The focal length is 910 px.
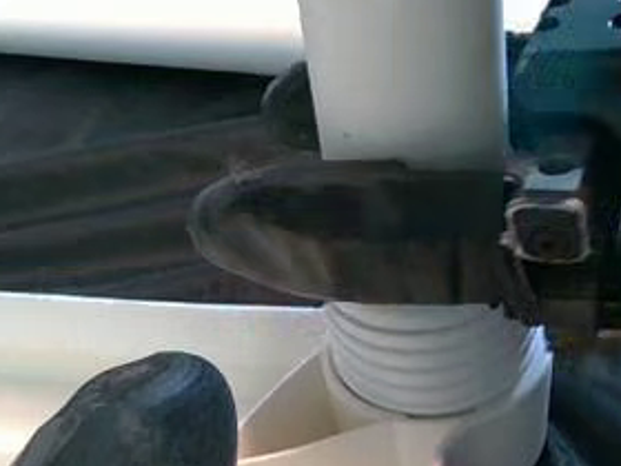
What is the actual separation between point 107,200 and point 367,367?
161 mm

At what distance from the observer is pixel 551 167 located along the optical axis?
13.6 centimetres

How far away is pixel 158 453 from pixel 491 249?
79 millimetres

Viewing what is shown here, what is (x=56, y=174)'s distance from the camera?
32.4 cm

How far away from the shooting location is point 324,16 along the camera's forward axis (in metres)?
0.145

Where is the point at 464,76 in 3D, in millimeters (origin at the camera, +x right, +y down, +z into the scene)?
(25, -24, 144)

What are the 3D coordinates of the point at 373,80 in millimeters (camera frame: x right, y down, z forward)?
(10, -24, 146)

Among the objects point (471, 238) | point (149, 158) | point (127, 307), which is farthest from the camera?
point (149, 158)

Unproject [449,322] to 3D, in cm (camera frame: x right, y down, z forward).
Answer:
(2.6, 1.7, 16.4)

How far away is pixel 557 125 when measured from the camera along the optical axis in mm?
143

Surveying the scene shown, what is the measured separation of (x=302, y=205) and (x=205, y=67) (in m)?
0.219

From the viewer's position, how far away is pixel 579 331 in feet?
0.500

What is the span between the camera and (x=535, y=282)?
0.146 meters

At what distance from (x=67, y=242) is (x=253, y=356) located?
0.117 metres

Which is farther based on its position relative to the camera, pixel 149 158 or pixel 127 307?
pixel 149 158

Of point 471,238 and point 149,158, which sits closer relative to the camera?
point 471,238

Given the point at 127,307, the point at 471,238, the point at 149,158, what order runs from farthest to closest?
the point at 149,158
the point at 127,307
the point at 471,238

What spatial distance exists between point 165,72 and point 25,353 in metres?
0.175

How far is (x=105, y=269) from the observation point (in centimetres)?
28.3

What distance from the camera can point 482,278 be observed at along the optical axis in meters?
0.147

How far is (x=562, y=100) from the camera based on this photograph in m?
0.141
